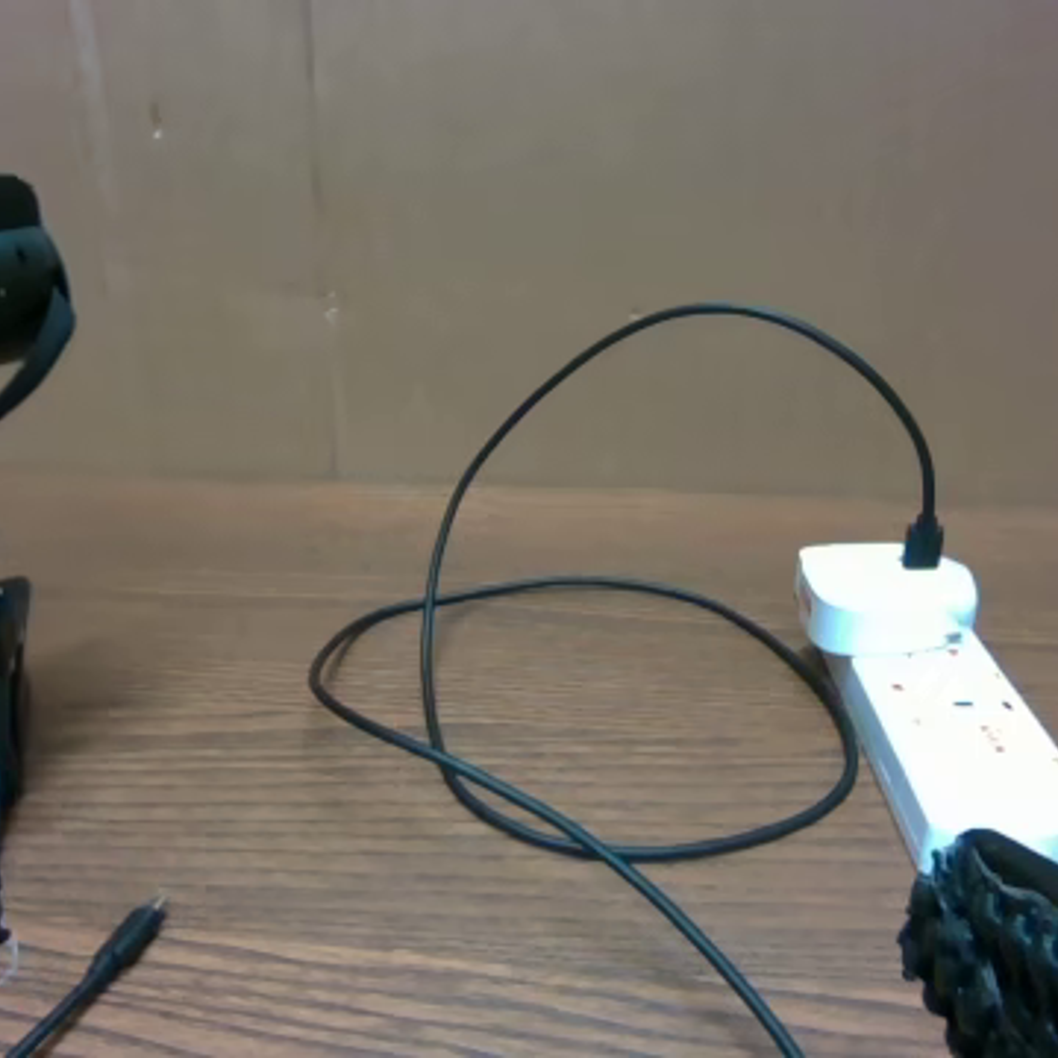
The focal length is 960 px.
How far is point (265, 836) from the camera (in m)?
0.350
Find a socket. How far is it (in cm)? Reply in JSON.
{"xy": [959, 721], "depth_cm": 35.9}
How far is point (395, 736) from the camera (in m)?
0.383
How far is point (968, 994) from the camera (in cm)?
9.0
